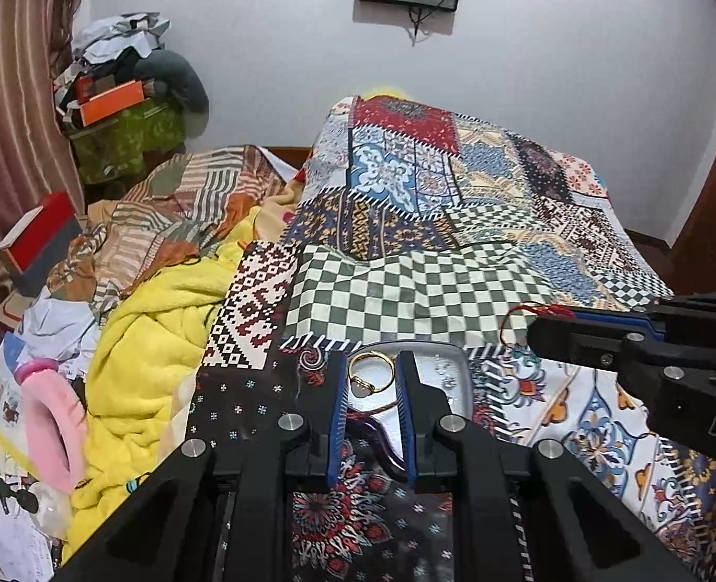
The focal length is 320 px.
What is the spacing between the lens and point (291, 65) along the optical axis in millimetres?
1132

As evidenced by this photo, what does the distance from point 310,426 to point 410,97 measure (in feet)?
4.786

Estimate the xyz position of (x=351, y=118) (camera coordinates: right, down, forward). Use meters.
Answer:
(-0.016, -0.351, 0.590)

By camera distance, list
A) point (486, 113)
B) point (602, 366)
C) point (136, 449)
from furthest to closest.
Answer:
point (486, 113)
point (136, 449)
point (602, 366)

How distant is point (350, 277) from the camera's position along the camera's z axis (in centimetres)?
29.5

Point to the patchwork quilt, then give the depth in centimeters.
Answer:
(424, 284), 30.4 centimeters

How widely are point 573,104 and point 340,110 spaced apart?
124.5 cm

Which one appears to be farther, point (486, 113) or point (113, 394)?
point (486, 113)

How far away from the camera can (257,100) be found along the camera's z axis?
49.32 inches

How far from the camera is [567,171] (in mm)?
637

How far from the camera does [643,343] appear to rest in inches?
2.89

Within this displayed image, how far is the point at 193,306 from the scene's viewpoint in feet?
1.066

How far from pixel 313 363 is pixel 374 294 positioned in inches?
3.29

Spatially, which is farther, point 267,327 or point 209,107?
point 209,107

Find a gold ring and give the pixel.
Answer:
(370,375)

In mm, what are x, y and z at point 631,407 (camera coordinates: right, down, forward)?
(264, 117, 212)

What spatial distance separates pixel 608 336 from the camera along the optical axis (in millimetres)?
91

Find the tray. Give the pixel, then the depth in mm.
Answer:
(448,370), 220 mm

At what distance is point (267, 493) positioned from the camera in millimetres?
55

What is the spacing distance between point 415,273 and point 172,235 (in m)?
0.550
